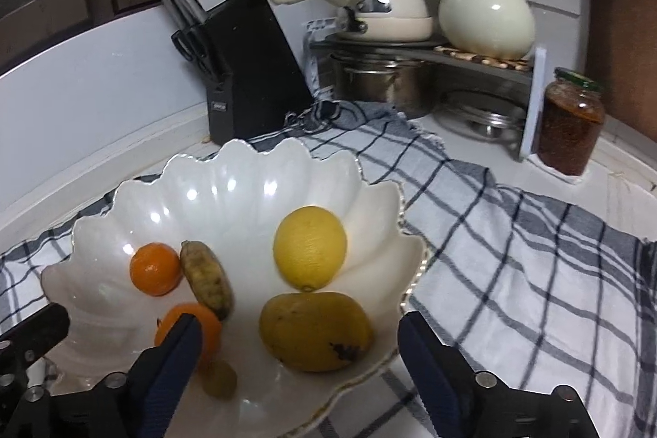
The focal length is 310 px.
Prompt: Which is at a greater distance from the camera, the white scalloped bowl @ 231,199 or the small banana @ 203,270?
Response: The white scalloped bowl

Prompt: Give your best guess for how wide the small banana @ 203,270 is.
Response: 2.8 centimeters

